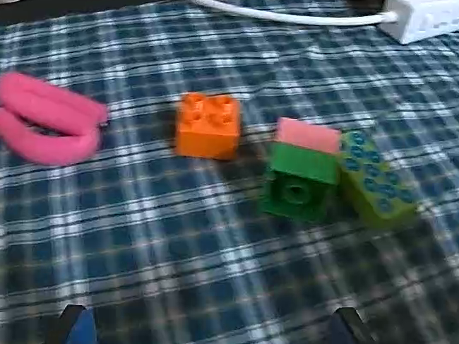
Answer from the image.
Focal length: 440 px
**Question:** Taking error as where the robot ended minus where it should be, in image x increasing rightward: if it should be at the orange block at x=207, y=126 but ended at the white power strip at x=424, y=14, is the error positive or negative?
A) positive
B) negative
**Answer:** A) positive

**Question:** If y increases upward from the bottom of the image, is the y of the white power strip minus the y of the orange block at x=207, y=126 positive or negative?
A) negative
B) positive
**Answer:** B) positive

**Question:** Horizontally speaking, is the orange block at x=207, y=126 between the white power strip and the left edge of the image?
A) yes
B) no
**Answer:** A) yes

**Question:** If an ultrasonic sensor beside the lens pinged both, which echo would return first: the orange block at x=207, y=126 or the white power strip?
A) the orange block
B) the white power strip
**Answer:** A) the orange block

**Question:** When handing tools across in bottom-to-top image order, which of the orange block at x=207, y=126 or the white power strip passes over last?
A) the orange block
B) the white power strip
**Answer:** B) the white power strip

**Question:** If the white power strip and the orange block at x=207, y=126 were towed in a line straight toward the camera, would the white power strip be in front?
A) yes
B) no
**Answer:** B) no

